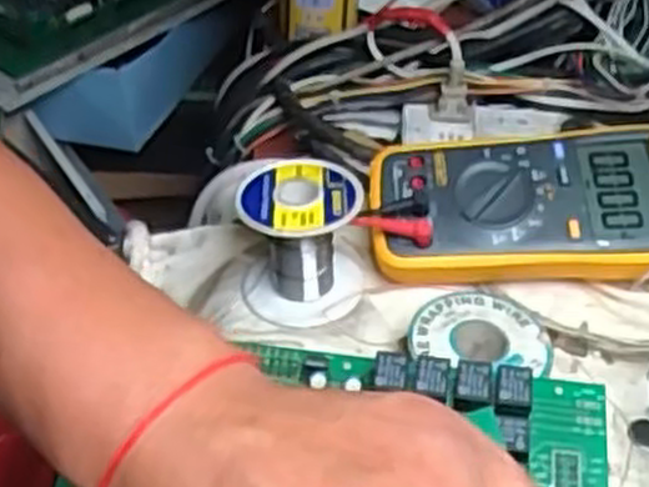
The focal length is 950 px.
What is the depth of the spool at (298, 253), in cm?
51.2
